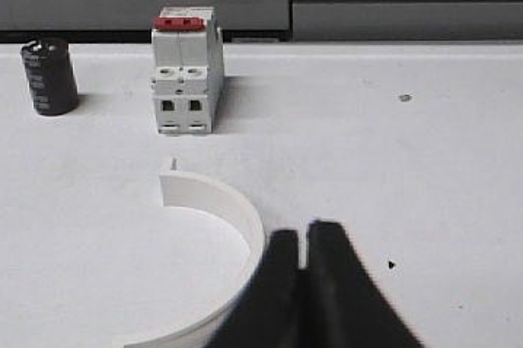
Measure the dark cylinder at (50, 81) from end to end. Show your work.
Physical size ≈ 5.2 cm
Opposite edges: (42, 40), (57, 114)
Size in pixels = √((57 - 42)² + (114 - 40)²) = 76 px
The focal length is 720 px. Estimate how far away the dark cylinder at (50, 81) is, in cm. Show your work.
Depth = focal length × physical size / size in pixels = 720 × 5.2 / 76 = 49.3 cm
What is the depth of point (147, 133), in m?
0.475
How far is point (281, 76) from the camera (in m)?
0.539
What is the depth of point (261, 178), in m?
0.429
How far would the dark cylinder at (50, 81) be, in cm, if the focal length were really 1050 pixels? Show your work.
Depth = focal length × physical size / size in pixels = 1050 × 5.2 / 76 = 71.8 cm
